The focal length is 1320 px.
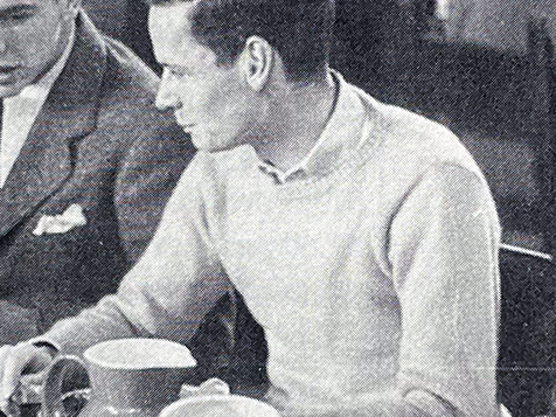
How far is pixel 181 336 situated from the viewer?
165 cm

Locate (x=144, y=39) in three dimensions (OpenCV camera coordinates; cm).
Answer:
(-16, -20, 159)

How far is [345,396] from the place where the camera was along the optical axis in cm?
160

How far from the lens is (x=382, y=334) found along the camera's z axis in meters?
1.59

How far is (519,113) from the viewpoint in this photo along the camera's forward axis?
5.23 ft

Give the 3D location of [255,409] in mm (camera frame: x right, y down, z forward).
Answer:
(-22, 194, 1272)

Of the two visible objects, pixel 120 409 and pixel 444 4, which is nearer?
pixel 120 409

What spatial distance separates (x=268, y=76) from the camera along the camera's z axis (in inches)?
61.8

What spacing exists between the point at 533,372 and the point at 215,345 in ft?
1.28

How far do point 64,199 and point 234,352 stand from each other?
29 centimetres

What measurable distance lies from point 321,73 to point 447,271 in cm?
28

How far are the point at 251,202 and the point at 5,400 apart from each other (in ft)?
1.24

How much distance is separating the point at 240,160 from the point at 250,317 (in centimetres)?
20

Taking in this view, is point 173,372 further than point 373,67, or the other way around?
point 373,67

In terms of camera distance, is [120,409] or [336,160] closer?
[120,409]

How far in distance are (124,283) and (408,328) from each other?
1.19ft

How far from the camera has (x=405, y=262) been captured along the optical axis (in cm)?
157

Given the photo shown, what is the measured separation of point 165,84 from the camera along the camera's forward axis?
1592 millimetres

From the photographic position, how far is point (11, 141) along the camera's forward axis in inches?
65.9

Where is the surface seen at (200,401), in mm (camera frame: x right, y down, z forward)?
(-76, 188, 1286)

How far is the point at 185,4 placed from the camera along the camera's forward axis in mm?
1565
